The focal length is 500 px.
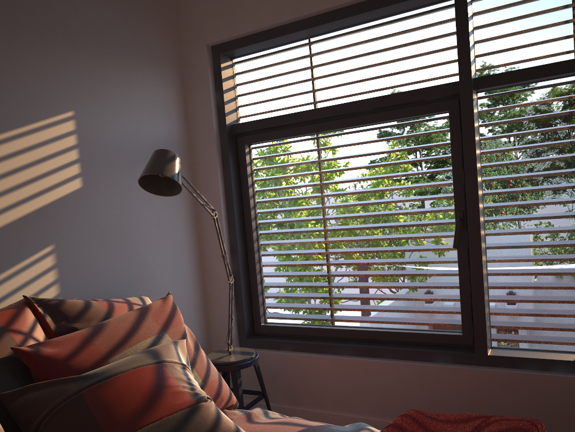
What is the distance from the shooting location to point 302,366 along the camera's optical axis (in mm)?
2957

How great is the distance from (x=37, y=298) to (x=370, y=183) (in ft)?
5.91

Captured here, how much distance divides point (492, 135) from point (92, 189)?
2.05 m

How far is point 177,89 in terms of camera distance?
3.18 m

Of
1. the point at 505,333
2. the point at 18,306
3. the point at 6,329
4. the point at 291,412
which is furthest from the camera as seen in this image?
the point at 291,412

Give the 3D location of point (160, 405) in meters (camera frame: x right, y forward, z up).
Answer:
(-0.39, 1.49, -0.58)

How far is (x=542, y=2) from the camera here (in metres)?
2.41

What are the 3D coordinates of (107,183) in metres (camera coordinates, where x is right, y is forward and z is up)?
(-0.95, 2.64, 0.17)

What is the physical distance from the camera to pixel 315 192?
304 cm

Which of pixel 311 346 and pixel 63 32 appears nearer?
pixel 63 32

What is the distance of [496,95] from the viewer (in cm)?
252

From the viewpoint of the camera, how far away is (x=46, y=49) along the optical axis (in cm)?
239

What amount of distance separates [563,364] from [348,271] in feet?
3.93

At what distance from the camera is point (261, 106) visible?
3.19m

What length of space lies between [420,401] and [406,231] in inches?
36.3

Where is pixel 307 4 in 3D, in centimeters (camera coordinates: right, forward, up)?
(11, 281, 116)

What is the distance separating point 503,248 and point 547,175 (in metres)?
0.41

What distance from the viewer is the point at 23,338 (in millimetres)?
1825

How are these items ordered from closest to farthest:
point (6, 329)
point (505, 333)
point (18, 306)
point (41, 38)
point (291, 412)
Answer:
point (6, 329), point (18, 306), point (41, 38), point (505, 333), point (291, 412)

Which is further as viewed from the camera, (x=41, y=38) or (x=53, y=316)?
(x=41, y=38)

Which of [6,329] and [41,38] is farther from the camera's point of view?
[41,38]

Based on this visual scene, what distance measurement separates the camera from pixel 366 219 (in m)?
2.89

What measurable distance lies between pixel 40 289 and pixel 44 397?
84 centimetres
